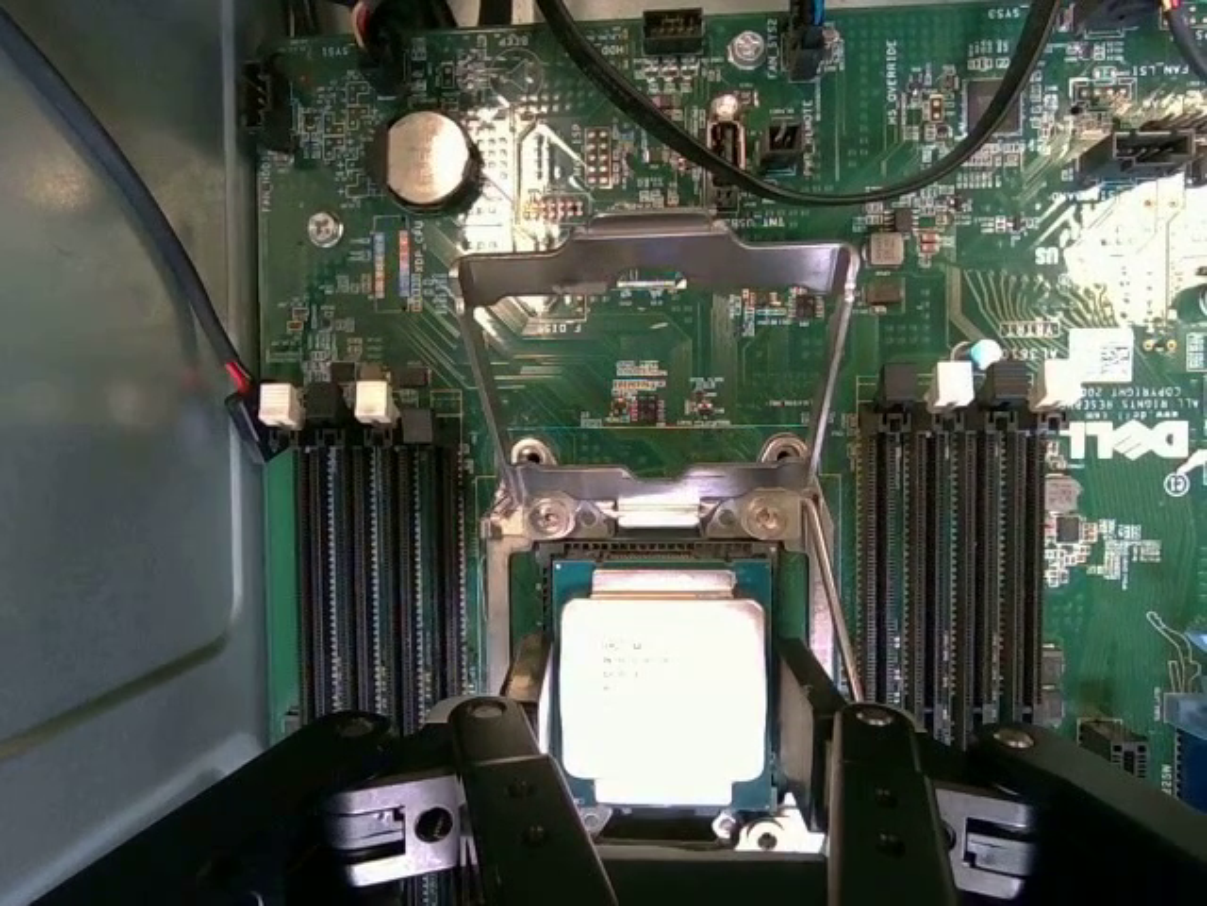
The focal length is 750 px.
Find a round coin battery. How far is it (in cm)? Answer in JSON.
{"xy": [427, 157], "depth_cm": 16.1}
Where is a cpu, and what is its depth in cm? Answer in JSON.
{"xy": [666, 689], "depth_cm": 14.7}
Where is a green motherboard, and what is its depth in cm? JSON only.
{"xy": [662, 387], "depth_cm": 16.4}
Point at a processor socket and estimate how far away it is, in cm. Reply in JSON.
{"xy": [525, 569], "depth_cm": 16.6}
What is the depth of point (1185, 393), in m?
0.155
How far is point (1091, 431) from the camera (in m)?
0.157
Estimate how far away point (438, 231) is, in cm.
16.6
